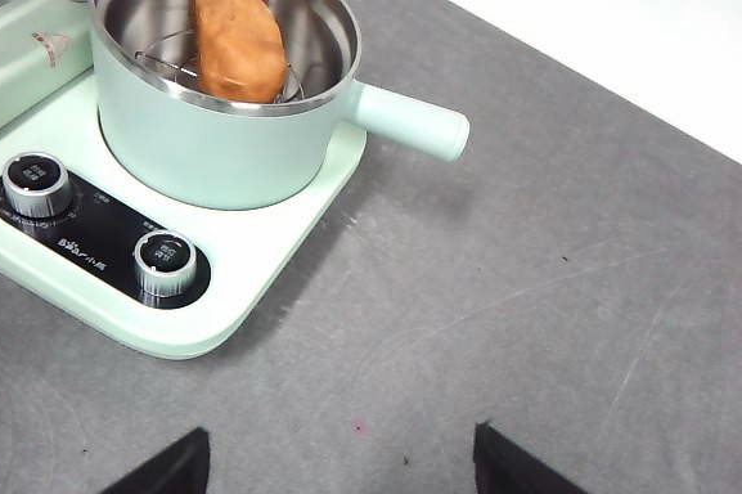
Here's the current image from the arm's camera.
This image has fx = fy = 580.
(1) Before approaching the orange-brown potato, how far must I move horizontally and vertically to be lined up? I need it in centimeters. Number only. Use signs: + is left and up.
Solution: 5.6, 8.1
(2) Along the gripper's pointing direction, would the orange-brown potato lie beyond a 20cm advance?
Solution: yes
